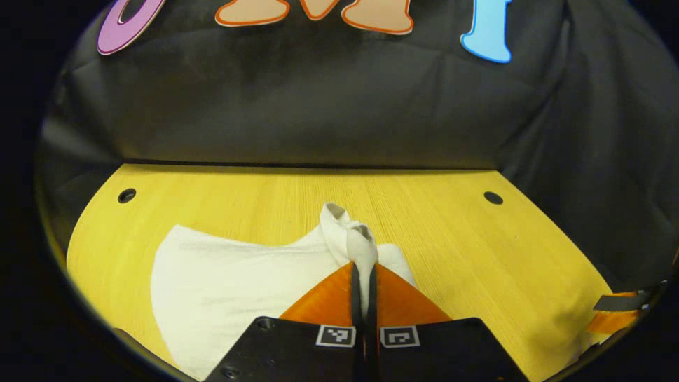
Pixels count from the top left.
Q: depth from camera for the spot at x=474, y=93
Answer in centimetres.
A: Around 35.8 cm
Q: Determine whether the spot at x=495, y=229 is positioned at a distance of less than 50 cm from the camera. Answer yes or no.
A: Yes
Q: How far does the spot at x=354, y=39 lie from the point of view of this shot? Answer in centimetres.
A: Around 26.8 cm
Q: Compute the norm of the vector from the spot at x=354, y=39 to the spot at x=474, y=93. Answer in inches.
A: Around 10.9 in
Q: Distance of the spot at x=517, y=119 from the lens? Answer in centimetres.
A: Around 41.8 cm
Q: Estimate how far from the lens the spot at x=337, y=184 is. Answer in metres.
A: Around 0.451 m
